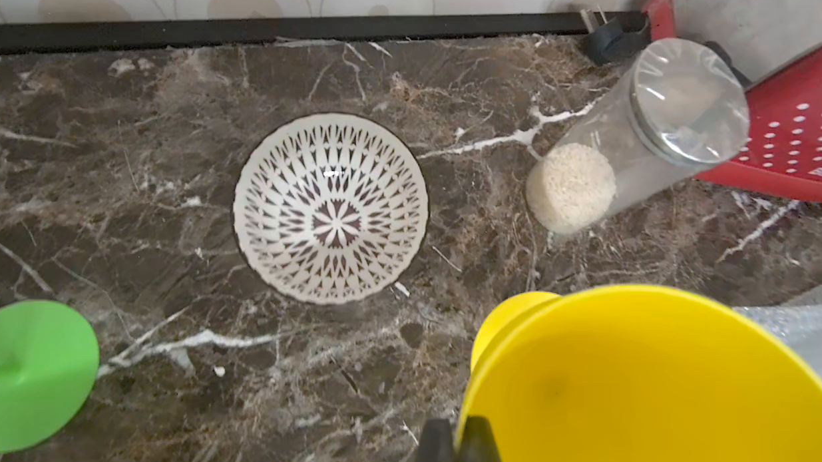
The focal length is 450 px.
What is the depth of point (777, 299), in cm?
39.3
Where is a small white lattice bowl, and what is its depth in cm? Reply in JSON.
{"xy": [329, 196], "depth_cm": 31.0}
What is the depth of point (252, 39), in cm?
35.7
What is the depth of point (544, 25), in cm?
43.2
